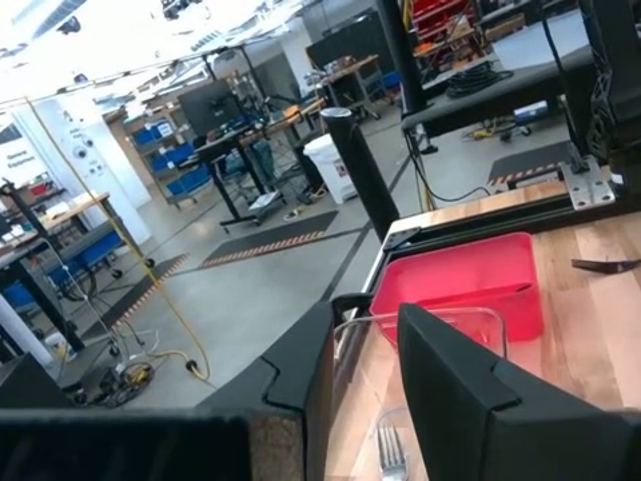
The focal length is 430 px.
> hey which is further back, the point at 390,413 or the point at 147,250
point at 147,250
> What's the camera's distance to the point at 313,190? Measure in cm. Just the number.
447
> Give the depth of the point at 335,165 relative to the camera. Measure in cm. Just the number.
368
> Find which of the point at 123,298 and the point at 374,44 lies farther from the camera.
point at 374,44
> From where this photo was taken, how far away is the point at 305,257? Measure in cm. Just the number.
321
